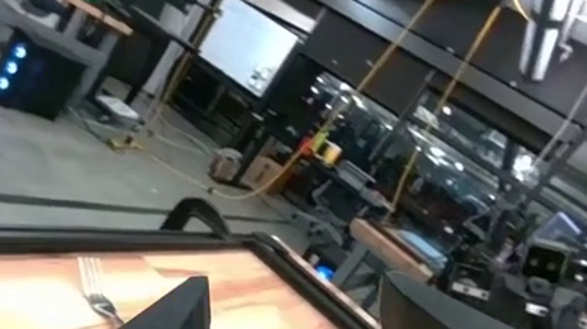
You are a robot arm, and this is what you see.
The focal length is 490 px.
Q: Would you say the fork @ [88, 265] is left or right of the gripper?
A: Left
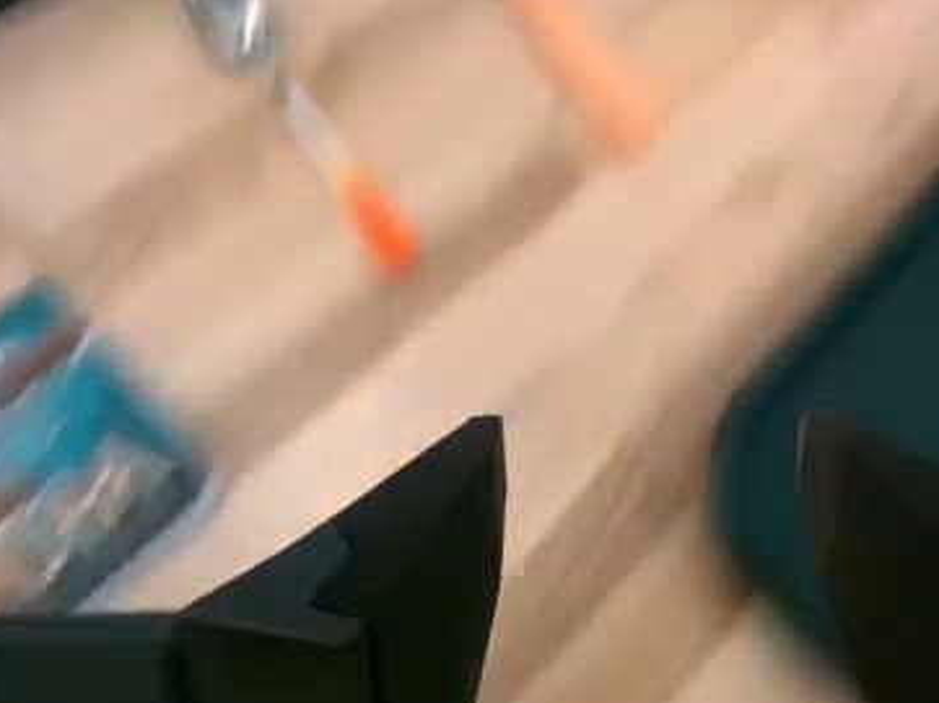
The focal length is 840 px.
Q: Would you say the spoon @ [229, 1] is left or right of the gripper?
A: Left
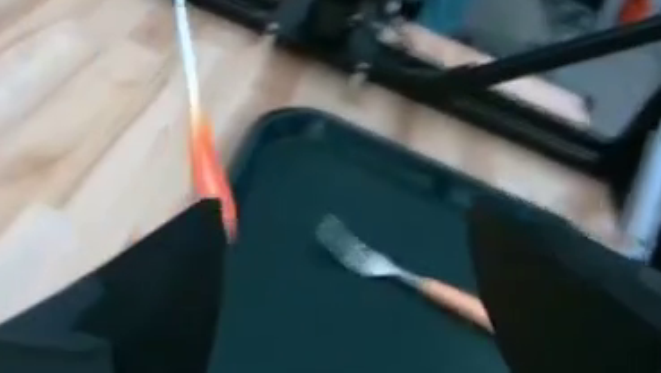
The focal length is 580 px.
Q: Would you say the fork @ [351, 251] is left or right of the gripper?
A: Right
